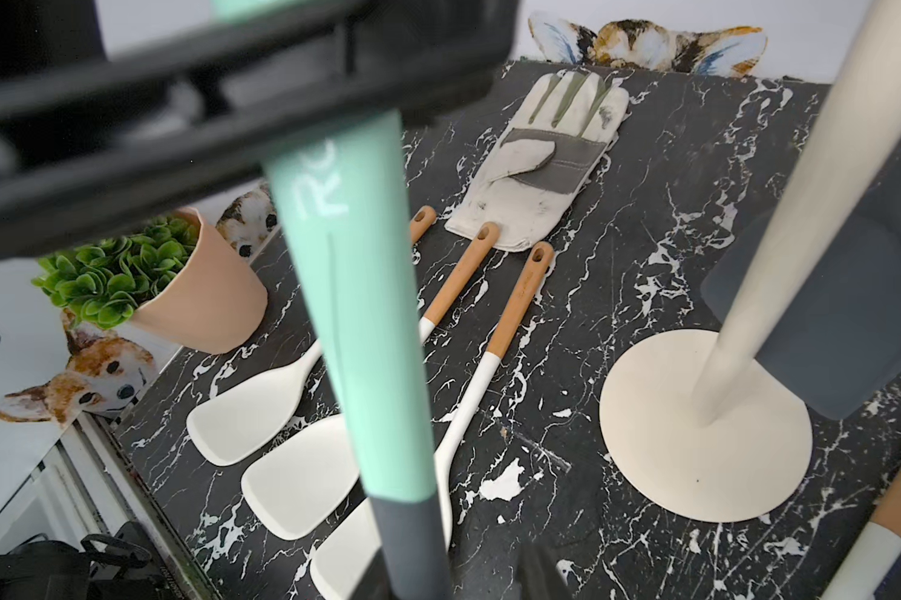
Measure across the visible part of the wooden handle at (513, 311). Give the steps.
Real size ≈ 11.7 cm
Opposite edges: (493, 353), (547, 243)
Size in the image = sqrt((547 - 493)^2 + (353 - 243)^2) = 123 px
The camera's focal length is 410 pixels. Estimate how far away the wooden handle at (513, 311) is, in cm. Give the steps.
Depth = focal length * real size / size in the image = 410 * 11.7 / 123 = 39.0 cm
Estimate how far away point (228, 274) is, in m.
0.459
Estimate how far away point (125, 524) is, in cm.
42.7
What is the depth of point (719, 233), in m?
0.367
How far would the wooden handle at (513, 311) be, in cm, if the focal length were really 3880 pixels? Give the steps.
Depth = focal length * real size / size in the image = 3880 * 11.7 / 123 = 369.1 cm
